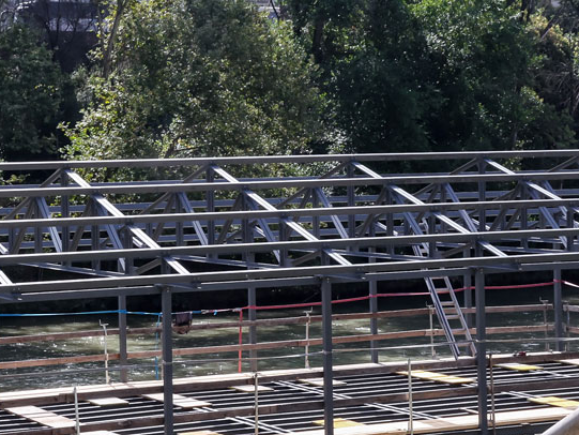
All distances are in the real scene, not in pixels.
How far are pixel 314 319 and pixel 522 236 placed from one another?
2.66m

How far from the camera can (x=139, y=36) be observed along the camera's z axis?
3714 cm

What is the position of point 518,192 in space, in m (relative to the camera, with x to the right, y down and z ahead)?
(3.00, -0.34, 19.72)

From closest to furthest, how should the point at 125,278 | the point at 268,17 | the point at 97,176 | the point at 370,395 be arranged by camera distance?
the point at 125,278, the point at 370,395, the point at 97,176, the point at 268,17

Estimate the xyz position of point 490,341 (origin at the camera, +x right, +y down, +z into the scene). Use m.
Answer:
(4.49, 2.75, 33.80)

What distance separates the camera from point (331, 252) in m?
15.5

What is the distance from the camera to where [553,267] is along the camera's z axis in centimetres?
1683

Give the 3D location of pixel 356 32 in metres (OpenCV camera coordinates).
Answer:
(2.00, -5.47, 44.13)

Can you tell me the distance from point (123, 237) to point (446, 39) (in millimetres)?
28586

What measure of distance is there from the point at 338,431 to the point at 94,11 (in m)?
33.6

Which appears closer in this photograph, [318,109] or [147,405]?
[147,405]

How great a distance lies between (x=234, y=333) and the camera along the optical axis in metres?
35.1

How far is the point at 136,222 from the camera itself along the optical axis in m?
15.5

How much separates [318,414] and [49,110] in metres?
24.1

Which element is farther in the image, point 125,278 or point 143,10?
point 143,10

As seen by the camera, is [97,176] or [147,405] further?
[97,176]

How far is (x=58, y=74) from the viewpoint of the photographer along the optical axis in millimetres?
39417

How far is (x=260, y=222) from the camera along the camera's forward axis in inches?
698

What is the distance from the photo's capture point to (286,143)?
124ft

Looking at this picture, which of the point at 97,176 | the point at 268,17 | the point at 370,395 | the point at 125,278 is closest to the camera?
the point at 125,278

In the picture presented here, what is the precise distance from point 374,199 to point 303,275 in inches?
261

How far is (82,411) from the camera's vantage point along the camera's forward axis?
16.6 meters

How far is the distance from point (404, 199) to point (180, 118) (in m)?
17.2
